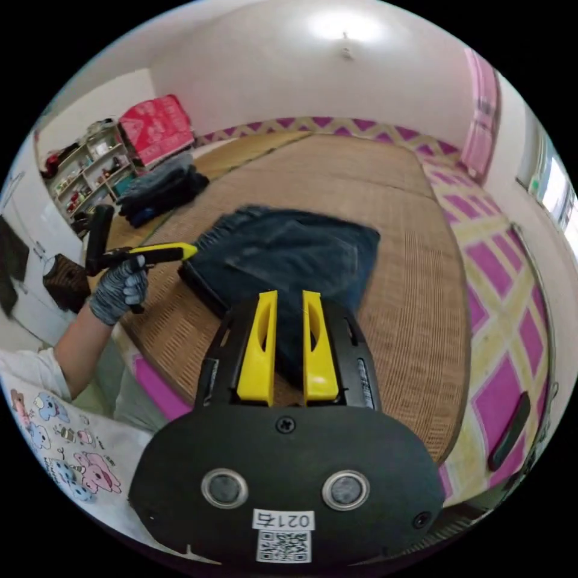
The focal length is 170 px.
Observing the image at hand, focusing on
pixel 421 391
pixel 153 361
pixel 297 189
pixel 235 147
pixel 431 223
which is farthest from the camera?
pixel 235 147

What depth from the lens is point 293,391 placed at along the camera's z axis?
0.712ft

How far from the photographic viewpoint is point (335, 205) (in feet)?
1.46

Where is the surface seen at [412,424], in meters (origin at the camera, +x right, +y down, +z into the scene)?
(0.173, 0.187, 0.161)

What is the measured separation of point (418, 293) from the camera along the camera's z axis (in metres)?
0.27

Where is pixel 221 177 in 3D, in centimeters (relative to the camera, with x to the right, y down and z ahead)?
(-34.7, -57.3, 69.2)

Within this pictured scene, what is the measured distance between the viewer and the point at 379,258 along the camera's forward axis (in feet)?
1.06

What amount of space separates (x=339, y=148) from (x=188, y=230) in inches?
42.79

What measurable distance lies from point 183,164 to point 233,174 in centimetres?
26.3

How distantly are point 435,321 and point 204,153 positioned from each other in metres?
2.23

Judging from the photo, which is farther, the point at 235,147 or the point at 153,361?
the point at 235,147

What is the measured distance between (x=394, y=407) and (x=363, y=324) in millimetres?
135

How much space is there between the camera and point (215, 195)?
1.888 feet

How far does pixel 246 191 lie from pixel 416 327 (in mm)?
665

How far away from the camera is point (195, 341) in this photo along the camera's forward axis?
276 mm

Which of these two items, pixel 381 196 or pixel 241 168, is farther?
pixel 241 168

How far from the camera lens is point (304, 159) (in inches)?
29.18

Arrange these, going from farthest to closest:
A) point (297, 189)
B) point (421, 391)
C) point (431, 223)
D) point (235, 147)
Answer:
1. point (235, 147)
2. point (297, 189)
3. point (431, 223)
4. point (421, 391)

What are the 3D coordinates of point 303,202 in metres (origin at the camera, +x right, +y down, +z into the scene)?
(0.036, -0.271, 0.467)

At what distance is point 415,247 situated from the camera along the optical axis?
0.33 metres

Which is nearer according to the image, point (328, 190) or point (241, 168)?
point (328, 190)

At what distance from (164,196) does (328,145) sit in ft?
3.62

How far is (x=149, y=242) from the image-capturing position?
1.537 ft
